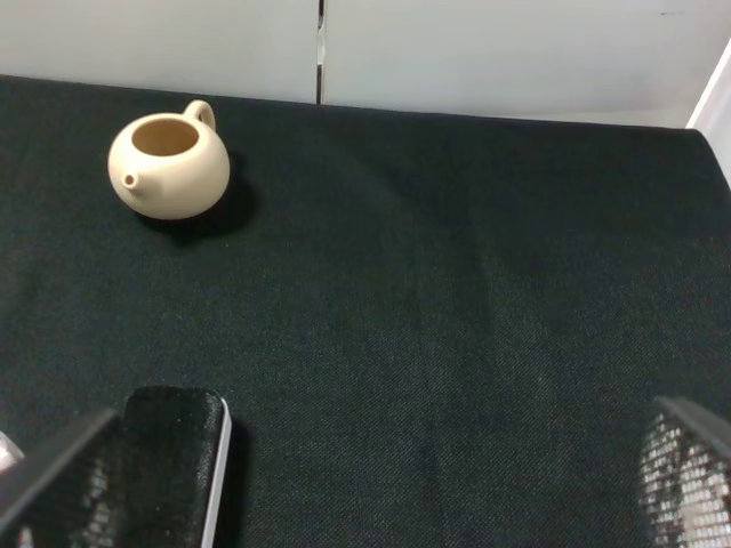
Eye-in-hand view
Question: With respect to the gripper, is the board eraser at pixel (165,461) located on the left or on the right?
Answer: My answer: left.

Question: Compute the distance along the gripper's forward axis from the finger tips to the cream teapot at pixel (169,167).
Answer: About 37.9 centimetres.

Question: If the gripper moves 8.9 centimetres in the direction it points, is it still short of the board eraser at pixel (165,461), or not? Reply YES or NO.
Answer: YES

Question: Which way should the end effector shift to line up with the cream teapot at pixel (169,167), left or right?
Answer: I'm going with left.

